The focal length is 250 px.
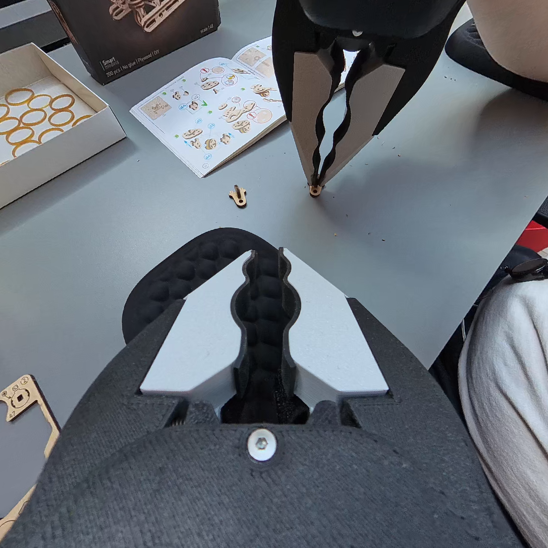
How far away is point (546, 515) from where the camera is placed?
7.54 inches

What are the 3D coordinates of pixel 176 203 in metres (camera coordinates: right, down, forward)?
(-0.092, -0.066, 0.227)

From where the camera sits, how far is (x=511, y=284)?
0.271 metres

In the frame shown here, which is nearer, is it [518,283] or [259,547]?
[259,547]

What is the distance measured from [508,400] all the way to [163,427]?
29.1 centimetres

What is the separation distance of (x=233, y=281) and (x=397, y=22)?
94 millimetres

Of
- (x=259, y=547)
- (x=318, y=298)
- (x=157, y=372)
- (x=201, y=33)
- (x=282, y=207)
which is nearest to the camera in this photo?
(x=259, y=547)

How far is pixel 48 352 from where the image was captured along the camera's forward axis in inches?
6.74

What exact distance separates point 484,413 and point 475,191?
20.9 cm

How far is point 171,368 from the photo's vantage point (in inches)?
2.72

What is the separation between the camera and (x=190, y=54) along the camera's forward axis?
0.330m

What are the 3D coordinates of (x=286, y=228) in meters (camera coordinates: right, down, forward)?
(0.010, -0.040, 0.218)

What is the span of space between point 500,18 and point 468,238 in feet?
0.657

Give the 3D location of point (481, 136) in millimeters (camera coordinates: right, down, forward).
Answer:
(223, -149, 270)

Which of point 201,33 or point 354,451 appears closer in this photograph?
point 354,451

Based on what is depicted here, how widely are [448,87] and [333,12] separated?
0.347 meters

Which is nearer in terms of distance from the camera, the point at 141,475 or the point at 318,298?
the point at 141,475

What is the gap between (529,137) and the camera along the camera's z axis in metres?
0.269

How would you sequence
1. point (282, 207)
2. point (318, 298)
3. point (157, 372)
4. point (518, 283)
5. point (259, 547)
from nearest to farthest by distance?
point (259, 547), point (157, 372), point (318, 298), point (282, 207), point (518, 283)

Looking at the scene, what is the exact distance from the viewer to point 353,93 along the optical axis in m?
0.154

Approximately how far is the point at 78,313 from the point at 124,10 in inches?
13.18

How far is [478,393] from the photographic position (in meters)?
0.241

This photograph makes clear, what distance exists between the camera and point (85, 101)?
0.281 m
